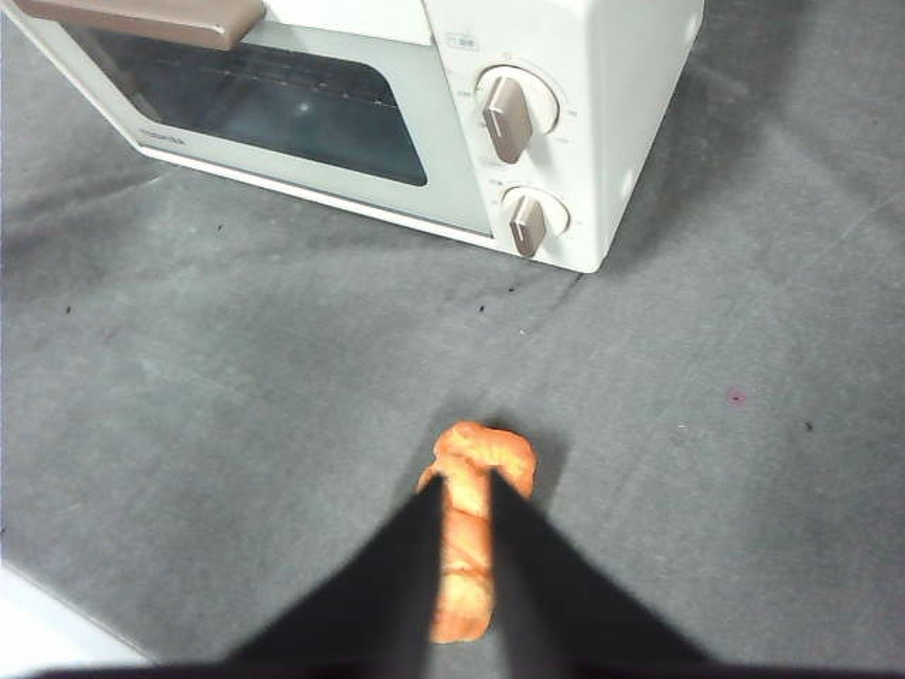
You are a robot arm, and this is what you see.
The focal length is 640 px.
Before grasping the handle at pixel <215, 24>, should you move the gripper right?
nope

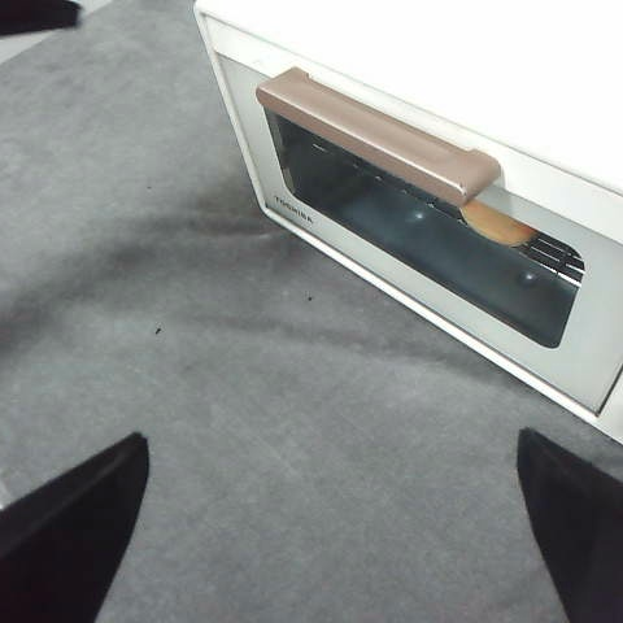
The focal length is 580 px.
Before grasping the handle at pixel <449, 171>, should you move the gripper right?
yep

